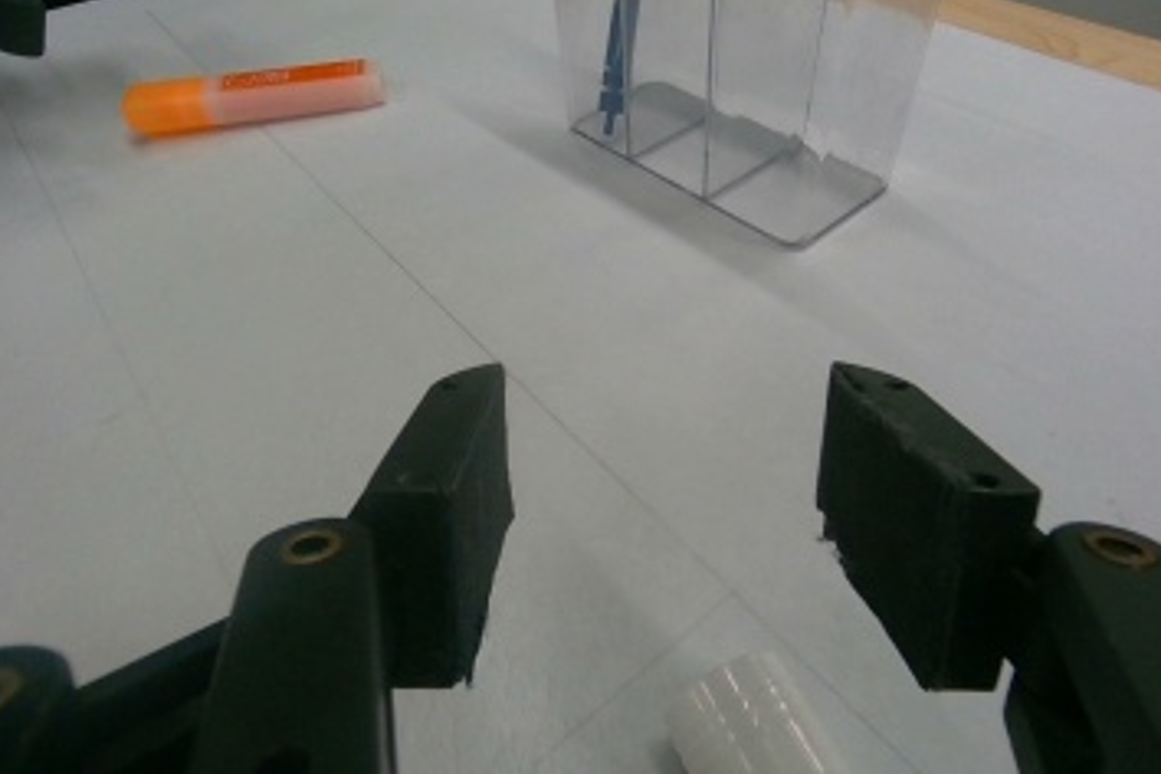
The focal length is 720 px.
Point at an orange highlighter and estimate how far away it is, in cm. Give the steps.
Location: (201, 103)
Endpoints: (122, 112), (383, 83)
Size in pixels = √((383 − 122)² + (112 − 83)²) = 263 px
Real size ≈ 11.6 cm
Distance from the camera = focal length × real size ÷ size in pixels = 720 × 11.6 ÷ 263 = 31.8 cm
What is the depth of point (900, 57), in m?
0.219
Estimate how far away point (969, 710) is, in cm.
14.6
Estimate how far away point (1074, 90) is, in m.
0.307
